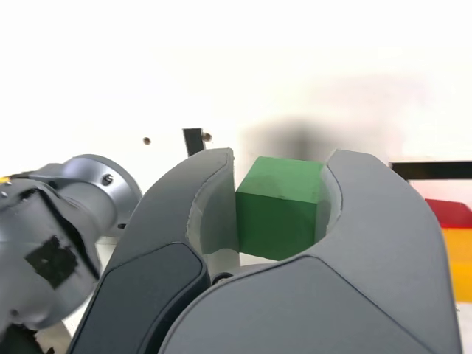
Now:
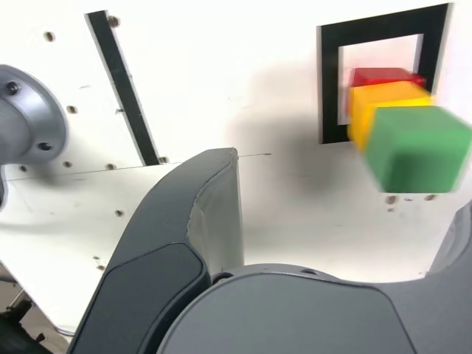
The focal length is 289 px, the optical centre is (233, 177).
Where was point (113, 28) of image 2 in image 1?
[204, 141]
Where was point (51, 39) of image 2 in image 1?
[148, 142]
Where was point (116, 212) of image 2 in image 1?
hidden
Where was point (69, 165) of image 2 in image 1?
hidden
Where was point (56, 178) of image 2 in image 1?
hidden
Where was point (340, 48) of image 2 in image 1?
[408, 178]
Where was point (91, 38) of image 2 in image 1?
[183, 146]
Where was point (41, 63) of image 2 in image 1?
[134, 159]
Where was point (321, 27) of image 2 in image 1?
[393, 161]
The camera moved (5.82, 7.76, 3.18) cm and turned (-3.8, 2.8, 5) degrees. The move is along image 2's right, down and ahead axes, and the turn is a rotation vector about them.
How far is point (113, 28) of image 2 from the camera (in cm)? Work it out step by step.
Match in image 1: (204, 141)
Lens distortion: small
Without the rotation = (204, 141) rotated by (3.8, -2.8, -5) degrees = (185, 124)
Disparity in y = 124 − 28 = 96 px
Pixels from centre = 124 − 177 = -53 px
Depth = (focal length × move down − pixels from centre × move ahead) ÷ disparity = (289 × 7.76 − (-53) × 3.18) ÷ 96 = (2242.64 − (-168.54)) ÷ 96 = 2411.18 ÷ 96 = 25.1 cm
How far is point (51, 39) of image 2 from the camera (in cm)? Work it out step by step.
Match in image 1: (148, 142)
Lens distortion: small
Without the rotation = (148, 142) rotated by (3.8, -2.8, -5) degrees = (128, 130)
Disparity in y = 130 − 39 = 91 px
Pixels from centre = 130 − 177 = -47 px
Depth = (focal length × move down − pixels from centre × move ahead) ÷ disparity = (289 × 7.76 − (-47) × 3.18) ÷ 91 = (2242.64 − (-149.46)) ÷ 91 = 2392.1 ÷ 91 = 26.3 cm
